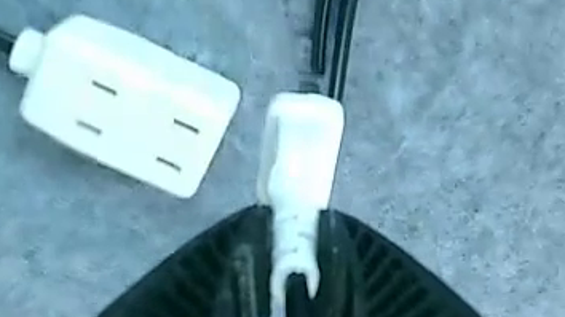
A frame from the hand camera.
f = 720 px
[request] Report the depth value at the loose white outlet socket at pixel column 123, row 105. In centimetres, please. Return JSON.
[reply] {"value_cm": 18.3}
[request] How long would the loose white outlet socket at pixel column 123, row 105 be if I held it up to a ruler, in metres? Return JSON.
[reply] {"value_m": 0.058}
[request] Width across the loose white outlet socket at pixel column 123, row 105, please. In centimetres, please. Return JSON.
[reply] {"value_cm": 3.4}
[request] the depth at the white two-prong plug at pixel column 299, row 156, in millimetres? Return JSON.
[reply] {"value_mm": 138}
